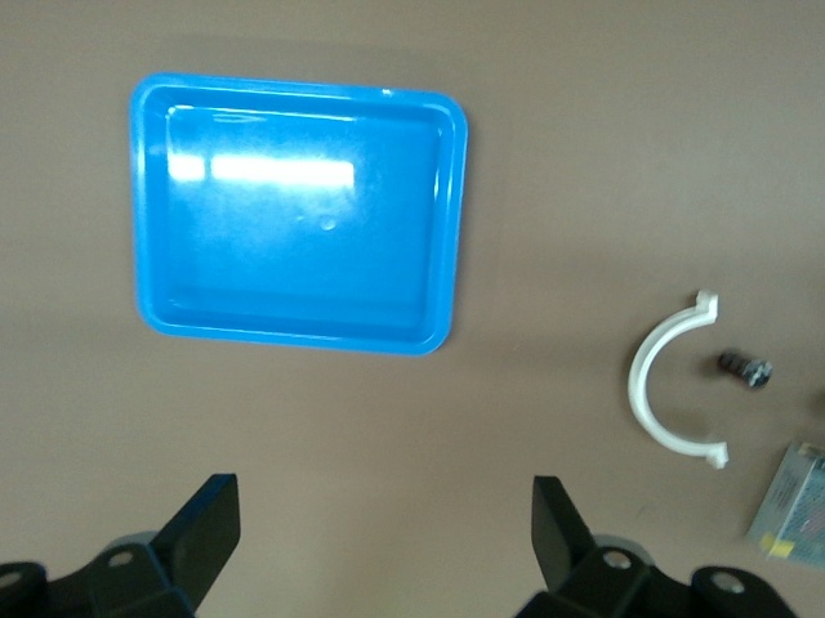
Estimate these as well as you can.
the blue tray width estimate - 332 mm.
